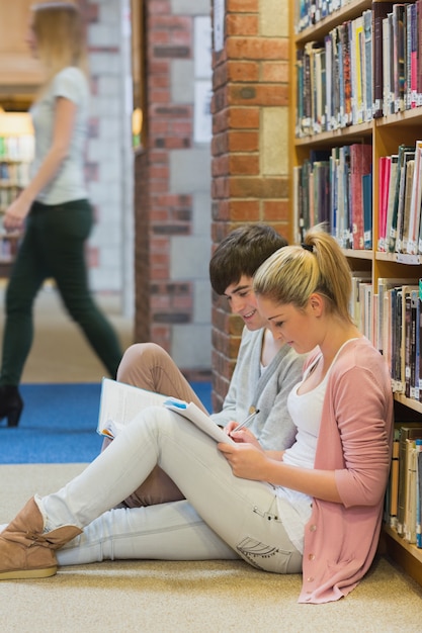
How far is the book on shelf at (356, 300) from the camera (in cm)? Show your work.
Edges: (364, 271), (361, 330)
Real size ~ 15.8 cm
Size in the image = sqrt((364 - 361)**2 + (330 - 271)**2) = 59 px
Focal length ~ 1090 px
Distance = focal length * real size / size in the image = 1090 * 15.8 / 59 = 291.9 cm
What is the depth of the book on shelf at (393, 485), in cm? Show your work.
Edges: (395, 428), (390, 526)
Real size ~ 23.1 cm
Size in the image = sqrt((395 - 390)**2 + (526 - 428)**2) = 98 px
Distance = focal length * real size / size in the image = 1090 * 23.1 / 98 = 256.9 cm
